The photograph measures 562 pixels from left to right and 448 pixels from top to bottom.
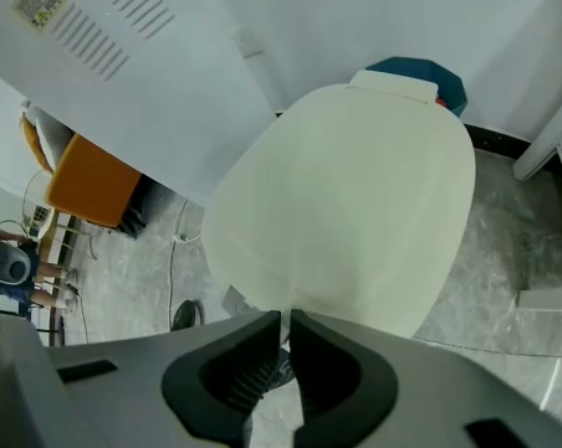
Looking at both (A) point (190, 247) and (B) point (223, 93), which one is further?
(A) point (190, 247)

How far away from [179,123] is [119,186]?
80.9 cm

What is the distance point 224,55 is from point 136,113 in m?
0.163

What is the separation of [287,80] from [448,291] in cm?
73.7

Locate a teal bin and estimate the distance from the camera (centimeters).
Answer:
(420, 75), 29.6 centimeters

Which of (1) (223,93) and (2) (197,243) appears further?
(2) (197,243)

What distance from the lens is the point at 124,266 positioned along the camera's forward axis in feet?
3.107

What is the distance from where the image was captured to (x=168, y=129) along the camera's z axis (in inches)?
10.76

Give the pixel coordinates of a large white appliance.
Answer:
(103, 42)

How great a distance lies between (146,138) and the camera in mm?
266

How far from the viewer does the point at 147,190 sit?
3.469 ft

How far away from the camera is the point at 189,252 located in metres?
0.743

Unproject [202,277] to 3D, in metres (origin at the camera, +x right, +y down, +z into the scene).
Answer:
(-0.302, 0.204, 0.682)

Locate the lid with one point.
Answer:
(346, 204)

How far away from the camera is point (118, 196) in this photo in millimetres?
788

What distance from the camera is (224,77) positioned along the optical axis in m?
0.248

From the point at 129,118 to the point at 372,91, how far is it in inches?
13.41

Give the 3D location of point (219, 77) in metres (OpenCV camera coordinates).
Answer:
(-0.101, -0.230, 0.245)

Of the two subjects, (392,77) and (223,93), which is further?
(223,93)

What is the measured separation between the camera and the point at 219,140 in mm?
335
